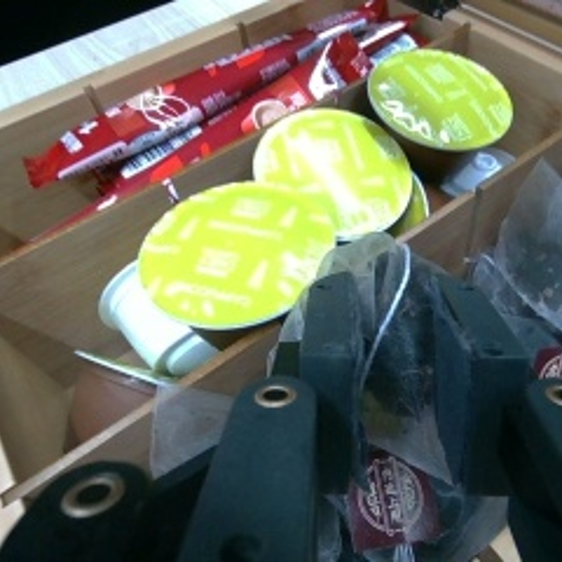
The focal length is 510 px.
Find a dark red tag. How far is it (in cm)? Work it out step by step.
Position in the image: (392, 511)
Edge pixels: (348, 505), (432, 491)
Size in pixels = √((432 - 348)² + (505 - 491)²) = 85 px
Real size ≈ 1.5 cm
Distance from the camera = focal length · real size / size in pixels = 510 · 1.5 / 85 = 9.0 cm
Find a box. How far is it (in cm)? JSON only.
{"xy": [1, 291], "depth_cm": 15.1}
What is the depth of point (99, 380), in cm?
14.3
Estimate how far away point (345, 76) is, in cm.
19.3
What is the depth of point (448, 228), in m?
0.152
